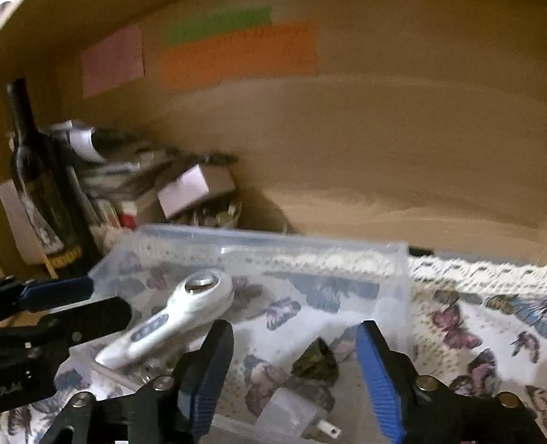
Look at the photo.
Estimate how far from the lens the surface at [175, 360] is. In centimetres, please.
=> Around 21.2 cm.
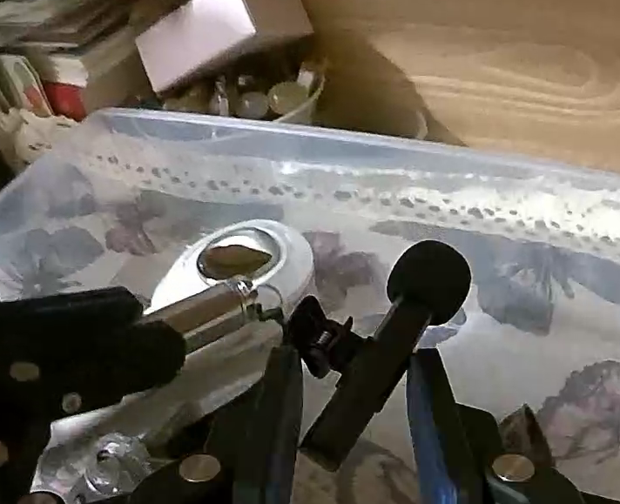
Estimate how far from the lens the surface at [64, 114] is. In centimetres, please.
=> Around 27.1 cm.
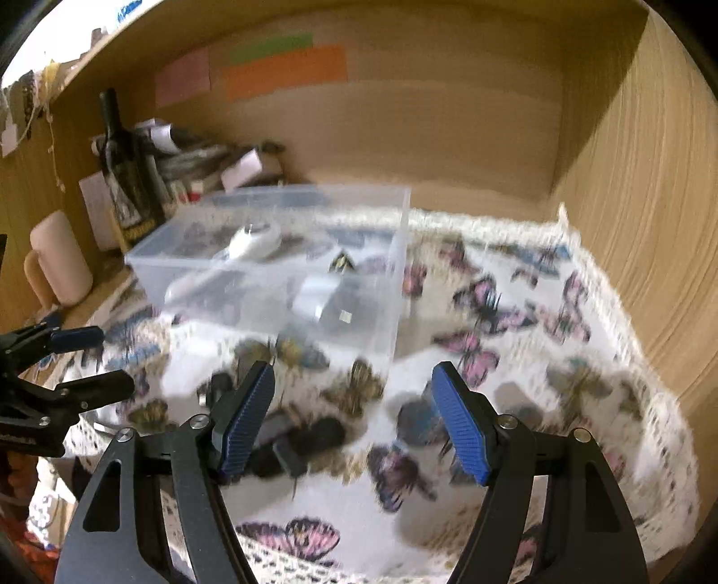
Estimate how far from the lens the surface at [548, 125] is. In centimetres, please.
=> Around 26.1 cm.
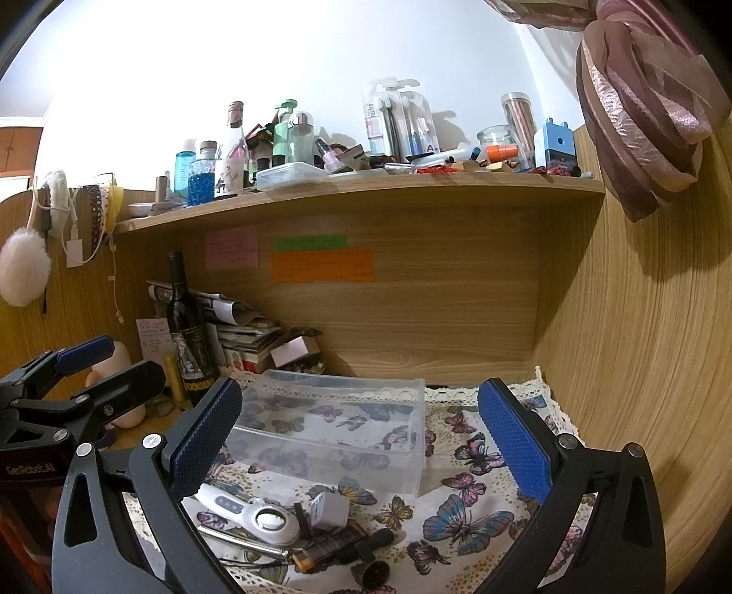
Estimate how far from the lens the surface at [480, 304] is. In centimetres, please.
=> Around 48.2 cm.
